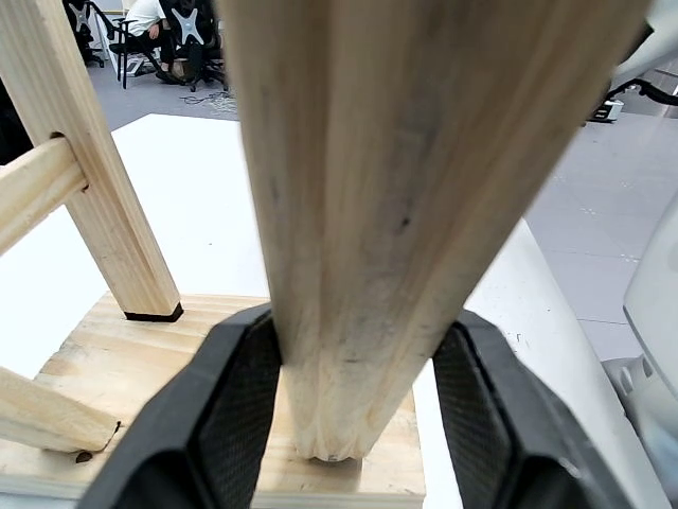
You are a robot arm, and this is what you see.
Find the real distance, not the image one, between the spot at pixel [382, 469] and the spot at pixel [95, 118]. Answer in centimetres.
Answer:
20.6cm
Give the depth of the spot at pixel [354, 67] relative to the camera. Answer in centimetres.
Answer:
3.9cm
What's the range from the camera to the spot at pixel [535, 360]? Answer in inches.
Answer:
10.1in
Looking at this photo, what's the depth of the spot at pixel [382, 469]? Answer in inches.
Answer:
5.9in
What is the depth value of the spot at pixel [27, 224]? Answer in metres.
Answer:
0.123m
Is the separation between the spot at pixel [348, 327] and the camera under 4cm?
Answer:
no
